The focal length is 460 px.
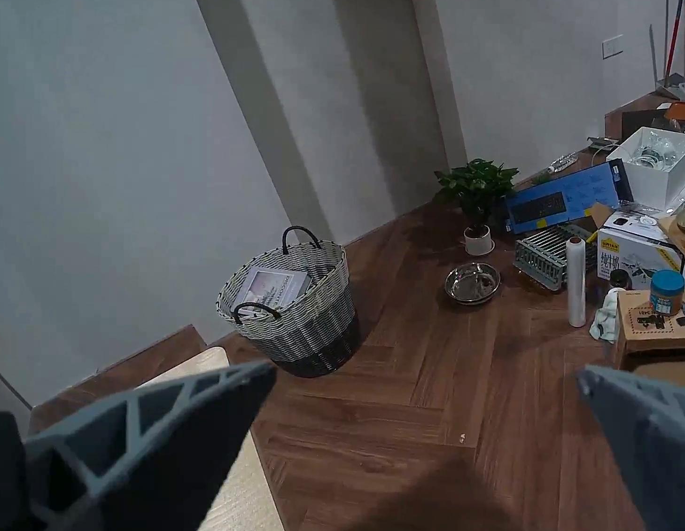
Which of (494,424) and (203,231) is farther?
(203,231)

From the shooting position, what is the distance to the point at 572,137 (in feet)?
6.84

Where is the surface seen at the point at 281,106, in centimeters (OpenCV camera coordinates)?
(-24.5, -59.4, 172.9)

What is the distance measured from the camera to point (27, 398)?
1866 mm

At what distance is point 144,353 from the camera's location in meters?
1.94

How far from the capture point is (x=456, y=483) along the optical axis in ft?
3.59

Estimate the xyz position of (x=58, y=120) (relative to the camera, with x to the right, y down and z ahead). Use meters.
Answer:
(-0.935, -0.460, 1.476)

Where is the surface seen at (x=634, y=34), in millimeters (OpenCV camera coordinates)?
(1603, -1302, 2177)

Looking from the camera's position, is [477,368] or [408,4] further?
[408,4]

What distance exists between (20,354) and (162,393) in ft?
6.90

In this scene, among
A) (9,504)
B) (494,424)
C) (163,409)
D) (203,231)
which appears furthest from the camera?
(203,231)

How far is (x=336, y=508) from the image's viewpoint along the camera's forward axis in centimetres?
115.9

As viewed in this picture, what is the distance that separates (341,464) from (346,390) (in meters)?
0.25

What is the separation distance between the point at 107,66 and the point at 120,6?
0.568ft

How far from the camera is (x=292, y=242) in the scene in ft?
5.10

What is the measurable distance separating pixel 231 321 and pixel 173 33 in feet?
2.83

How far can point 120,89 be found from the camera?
1355 millimetres

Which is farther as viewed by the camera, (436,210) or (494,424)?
(436,210)

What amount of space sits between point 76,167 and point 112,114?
0.30 metres

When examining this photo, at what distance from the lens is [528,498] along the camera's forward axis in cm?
99.8

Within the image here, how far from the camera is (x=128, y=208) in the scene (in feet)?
5.01

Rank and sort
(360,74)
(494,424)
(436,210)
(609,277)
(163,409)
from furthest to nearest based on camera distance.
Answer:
(436,210) > (360,74) > (609,277) > (494,424) > (163,409)

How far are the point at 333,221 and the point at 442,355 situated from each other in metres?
0.85
